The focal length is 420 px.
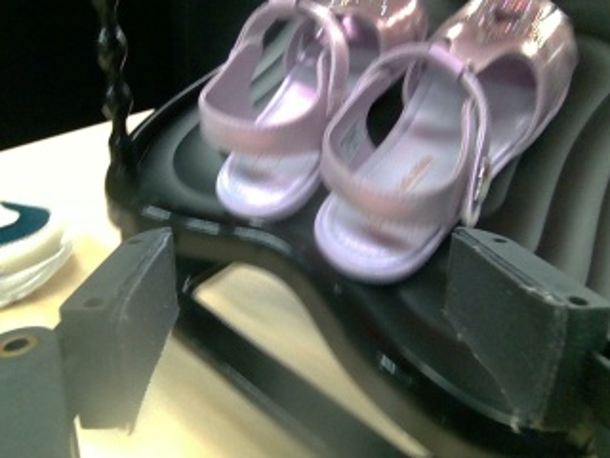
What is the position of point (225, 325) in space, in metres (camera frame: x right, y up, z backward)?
(-0.053, -0.064, -0.273)

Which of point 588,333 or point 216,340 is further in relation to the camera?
point 216,340

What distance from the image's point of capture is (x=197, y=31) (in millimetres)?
1426

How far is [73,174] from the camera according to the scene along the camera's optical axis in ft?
1.411

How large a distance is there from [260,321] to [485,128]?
19.8 cm

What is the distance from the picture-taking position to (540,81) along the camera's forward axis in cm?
19.8

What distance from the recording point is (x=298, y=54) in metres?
0.246

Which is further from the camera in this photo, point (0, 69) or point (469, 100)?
point (0, 69)

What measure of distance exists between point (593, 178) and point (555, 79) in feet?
0.165

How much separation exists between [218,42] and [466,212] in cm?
146.4

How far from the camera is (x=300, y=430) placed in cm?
22.4

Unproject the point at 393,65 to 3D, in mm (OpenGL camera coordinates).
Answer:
(38, 71, -183)

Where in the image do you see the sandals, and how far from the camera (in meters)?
(405,172), 0.203 meters

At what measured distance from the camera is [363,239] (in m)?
0.181

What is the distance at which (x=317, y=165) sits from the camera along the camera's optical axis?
0.207m

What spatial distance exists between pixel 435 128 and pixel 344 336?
0.375 ft

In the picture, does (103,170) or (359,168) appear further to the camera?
(103,170)

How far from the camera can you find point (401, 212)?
15.1cm
